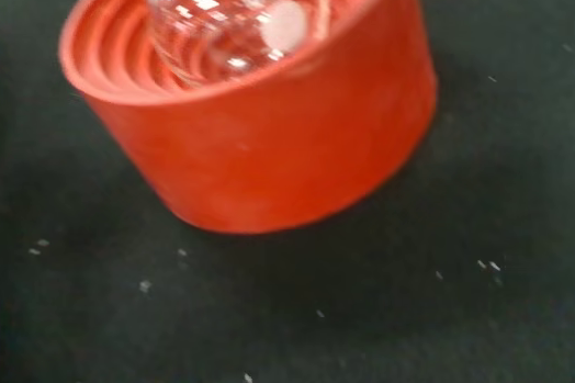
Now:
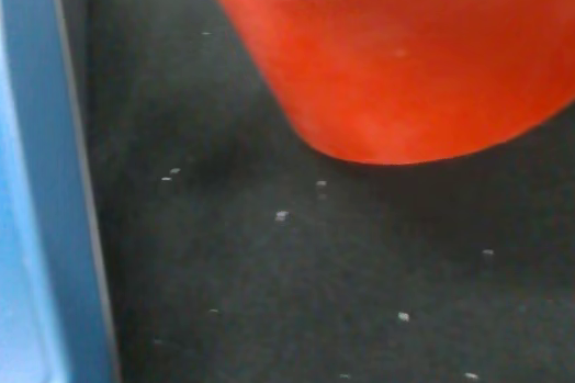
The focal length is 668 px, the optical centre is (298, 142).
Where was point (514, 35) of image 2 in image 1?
[337, 127]
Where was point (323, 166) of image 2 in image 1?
[183, 235]
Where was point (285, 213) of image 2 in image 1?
[148, 283]
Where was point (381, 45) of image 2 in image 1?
[225, 138]
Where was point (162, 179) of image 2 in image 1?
[30, 251]
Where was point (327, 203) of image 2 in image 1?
[186, 272]
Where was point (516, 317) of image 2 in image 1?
[340, 374]
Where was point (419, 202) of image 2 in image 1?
[266, 269]
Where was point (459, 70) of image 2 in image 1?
[294, 157]
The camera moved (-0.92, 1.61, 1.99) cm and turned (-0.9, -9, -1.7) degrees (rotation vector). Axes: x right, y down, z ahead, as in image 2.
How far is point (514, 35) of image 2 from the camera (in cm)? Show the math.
Match in image 1: (337, 127)
Lens distortion: small
With the camera's turn undone = (337, 127) rotated by (0.9, 9, 1.7) degrees = (445, 119)
Parallax in y = 119 - 35 = 84 px
Pixels from centre = 119 - 142 = -23 px
Depth = (focal length * move down - pixels from centre * move ahead) / parallax = (668 * 1.61 - (-23) * 1.99) / 84 = (1075.48 - (-45.77)) / 84 = 1121.25 / 84 = 13.3 cm
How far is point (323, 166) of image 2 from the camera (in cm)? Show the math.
Match in image 1: (183, 235)
Lens distortion: small
With the camera's turn undone = (183, 235) rotated by (0.9, 9, 1.7) degrees = (287, 221)
Parallax in y = 221 - 166 = 55 px
Pixels from centre = 221 - 142 = 79 px
Depth = (focal length * move down - pixels from centre * move ahead) / parallax = (668 * 1.61 - 79 * 1.99) / 55 = (1075.48 - 157.21) / 55 = 918.27 / 55 = 16.7 cm
